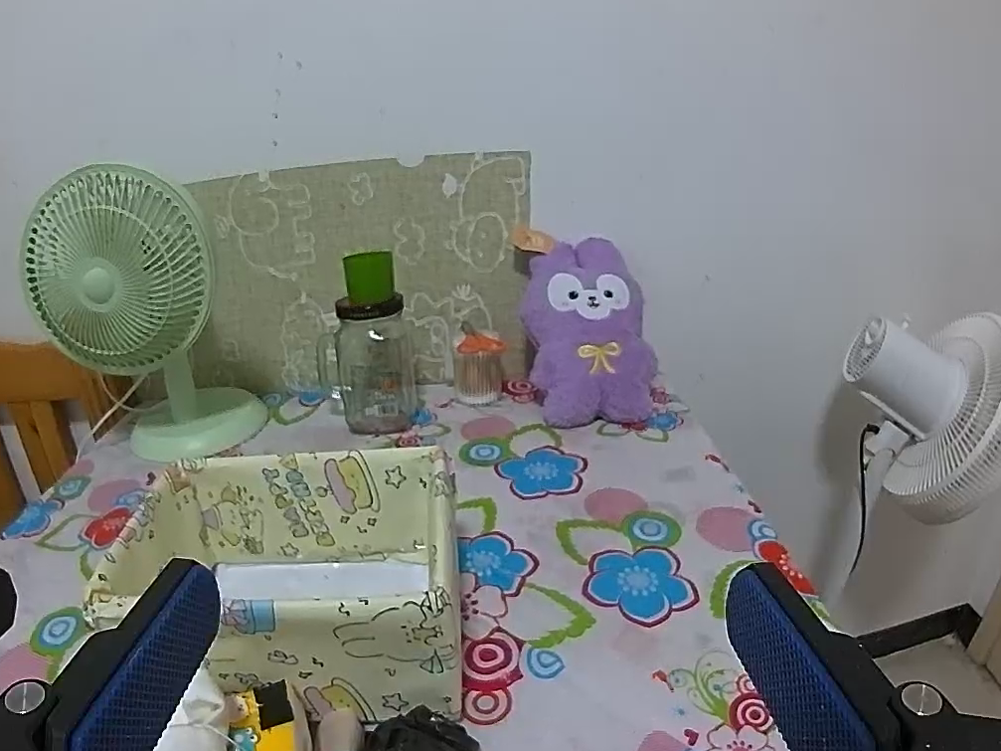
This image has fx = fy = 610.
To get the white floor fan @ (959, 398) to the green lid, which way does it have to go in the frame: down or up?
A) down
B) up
B
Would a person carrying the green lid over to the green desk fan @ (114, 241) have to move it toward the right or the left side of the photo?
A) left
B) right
A
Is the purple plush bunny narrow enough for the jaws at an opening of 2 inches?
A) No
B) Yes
A
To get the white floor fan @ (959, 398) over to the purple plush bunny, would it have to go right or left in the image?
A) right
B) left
B
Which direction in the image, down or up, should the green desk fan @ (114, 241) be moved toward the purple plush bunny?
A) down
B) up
A
